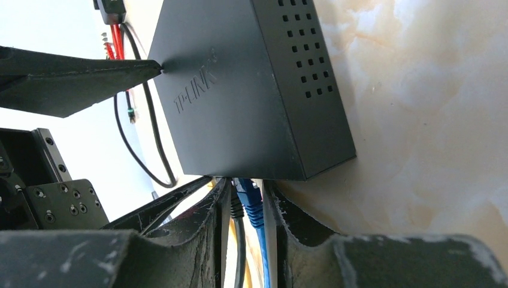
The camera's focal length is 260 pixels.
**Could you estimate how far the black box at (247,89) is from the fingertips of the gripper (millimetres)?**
69 mm

